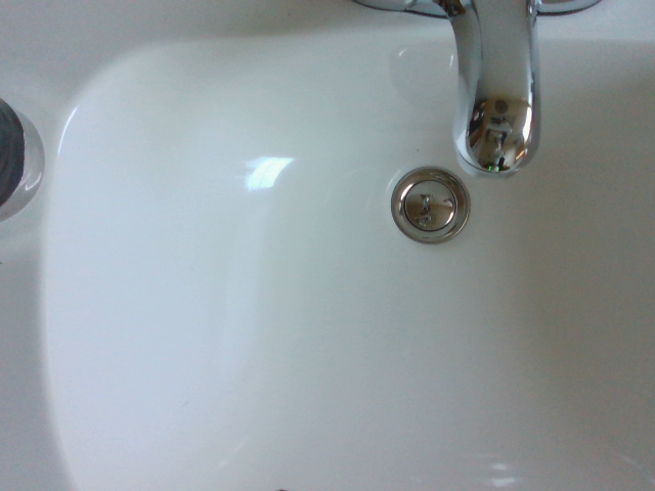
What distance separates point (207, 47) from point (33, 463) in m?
0.21

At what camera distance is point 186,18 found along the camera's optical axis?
30.5cm

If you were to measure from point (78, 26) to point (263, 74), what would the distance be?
9.4cm

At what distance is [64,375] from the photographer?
295 mm

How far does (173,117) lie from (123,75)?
3.1 cm

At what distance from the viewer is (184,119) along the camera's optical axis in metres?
0.31

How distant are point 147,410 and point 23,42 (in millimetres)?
189

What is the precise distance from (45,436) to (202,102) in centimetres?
17.4

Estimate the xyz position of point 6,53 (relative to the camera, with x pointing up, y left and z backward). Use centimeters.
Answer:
(9.1, 15.7, -30.5)

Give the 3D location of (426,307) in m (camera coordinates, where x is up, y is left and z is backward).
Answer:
(-0.034, -0.048, -0.307)

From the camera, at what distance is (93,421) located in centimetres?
29.3

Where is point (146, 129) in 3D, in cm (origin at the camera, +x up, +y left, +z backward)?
(5.4, 8.9, -30.5)

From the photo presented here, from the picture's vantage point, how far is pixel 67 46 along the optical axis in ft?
1.00

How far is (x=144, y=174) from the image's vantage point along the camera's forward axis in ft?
1.00

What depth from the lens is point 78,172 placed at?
0.30 metres

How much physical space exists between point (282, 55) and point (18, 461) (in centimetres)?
23.0

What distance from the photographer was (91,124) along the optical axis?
305 millimetres

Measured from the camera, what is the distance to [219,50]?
0.30 meters
